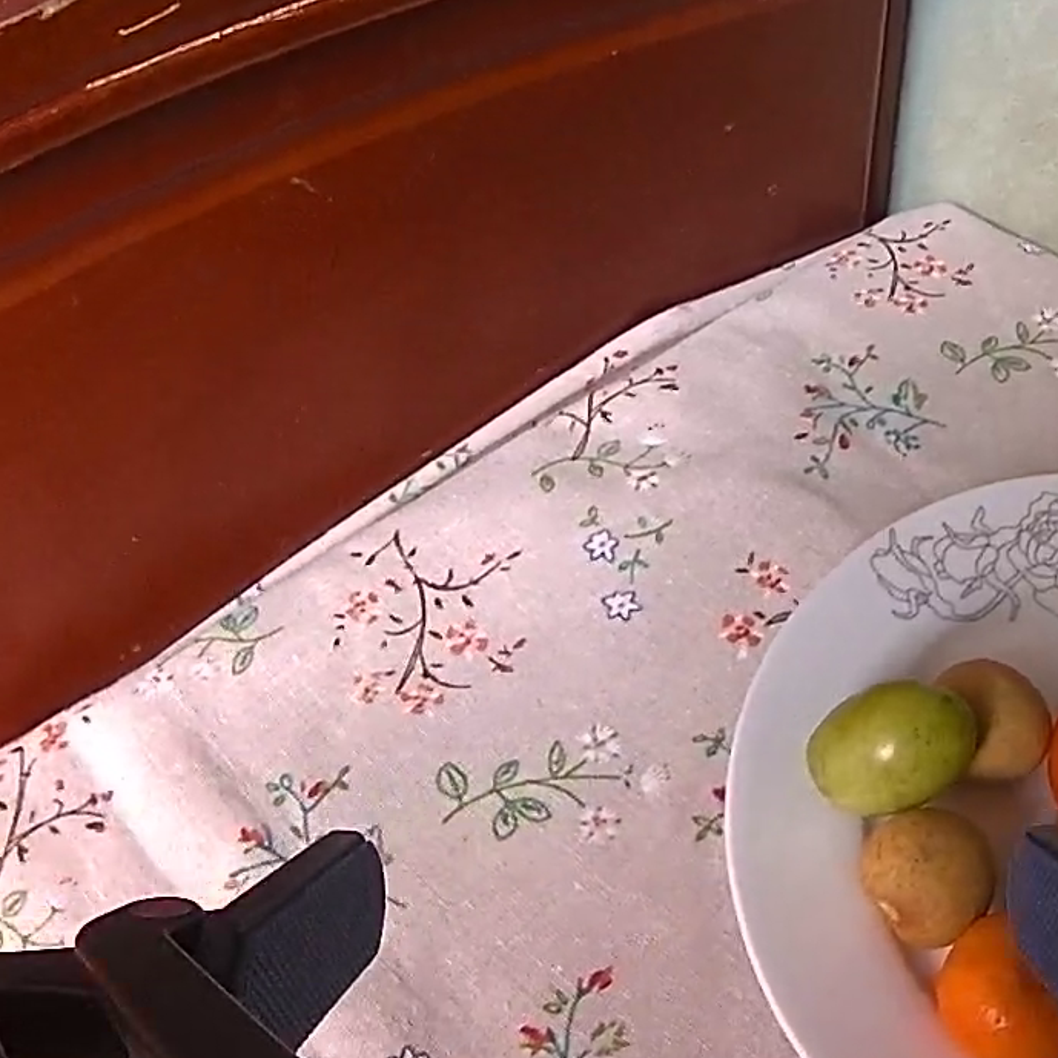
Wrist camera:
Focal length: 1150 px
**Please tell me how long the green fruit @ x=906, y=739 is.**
36 millimeters.

